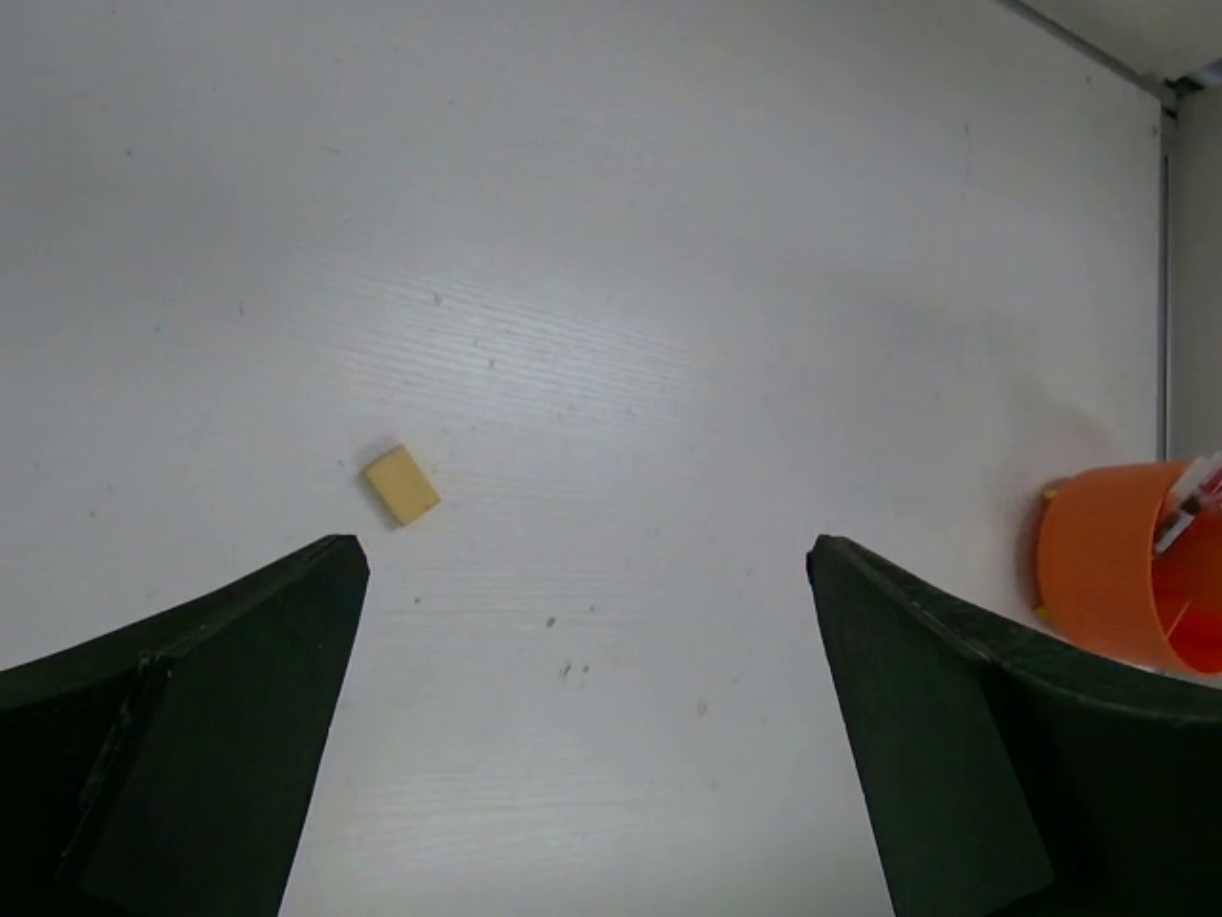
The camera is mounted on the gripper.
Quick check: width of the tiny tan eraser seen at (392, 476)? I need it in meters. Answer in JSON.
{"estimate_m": 0.021}
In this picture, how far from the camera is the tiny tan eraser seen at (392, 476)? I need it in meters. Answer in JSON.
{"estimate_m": 0.342}
